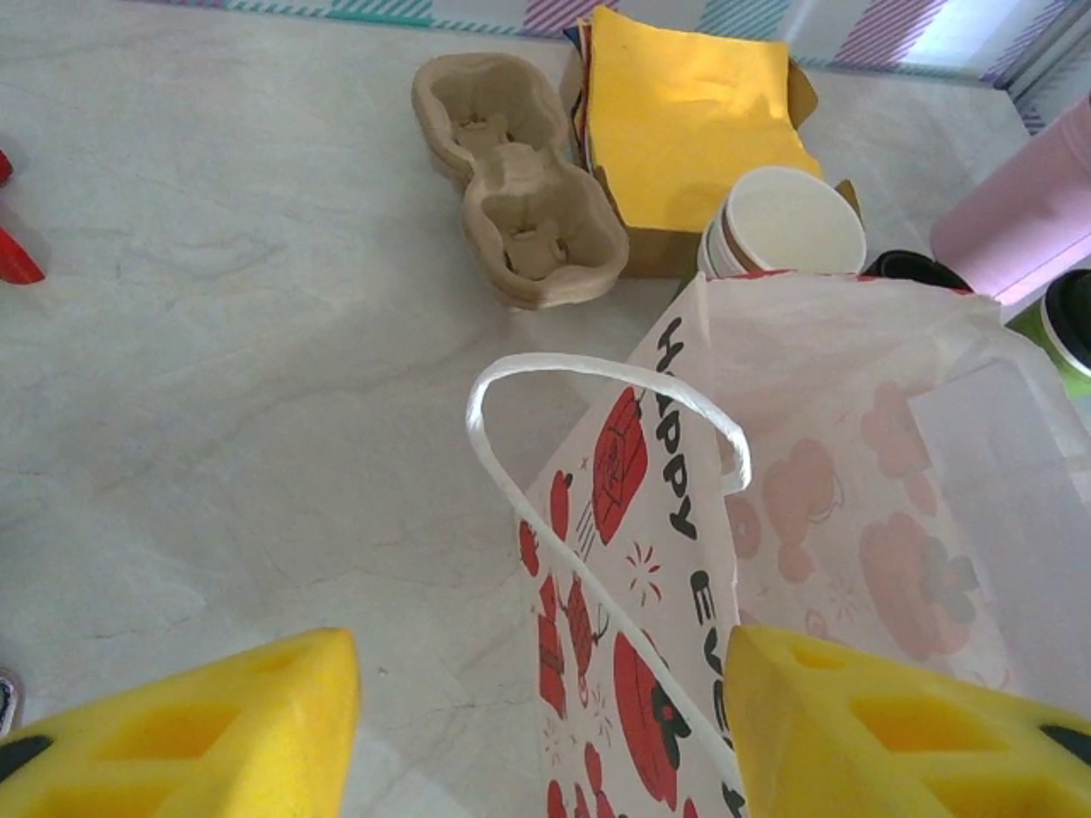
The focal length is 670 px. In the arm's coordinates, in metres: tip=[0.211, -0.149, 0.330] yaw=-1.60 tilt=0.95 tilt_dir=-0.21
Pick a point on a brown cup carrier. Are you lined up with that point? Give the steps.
Brown cup carrier: at (548, 237)
Spot straight below the gripper: (395, 727)
Offset right in the image ≈ 0.080 m
Offset up in the image ≈ 0.330 m
Image right, in the arm's axes = (cos(yaw), sin(yaw)) = (cos(-1.60), sin(-1.60)) = (-0.029, -1.000)
Image up, in the arm's axes = (-sin(yaw), cos(yaw)) = (1.000, -0.029)
Move = offset right · image right + offset up · image up = 0.080 · (-0.029, -1.000) + 0.330 · (1.000, -0.029) = (0.328, -0.090) m
Goal = tip + move = (0.211, -0.149) + (0.328, -0.090) = (0.539, -0.239) m
Distance to move = √(0.328² + (-0.090)²) = 0.340 m
Lined up (within 0.02 m)? 0.340 ≥ 0.02, so no
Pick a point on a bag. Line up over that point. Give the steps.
Bag: at (861, 501)
Spot straight below the gripper: (395, 727)
Offset right in the image ≈ 0.181 m
Offset up in the image ≈ 0.084 m
Image right, in the arm's axes = (cos(yaw), sin(yaw)) = (cos(-1.60), sin(-1.60)) = (-0.029, -1.000)
Image up, in the arm's axes = (-sin(yaw), cos(yaw)) = (1.000, -0.029)
Move = offset right · image right + offset up · image up = 0.181 · (-0.029, -1.000) + 0.084 · (1.000, -0.029) = (0.079, -0.183) m
Goal = tip + move = (0.211, -0.149) + (0.079, -0.183) = (0.290, -0.332) m
Distance to move = √(0.079² + (-0.183)²) = 0.199 m
Lined up to begin with (within 0.02 m)? 0.199 ≥ 0.02, so no
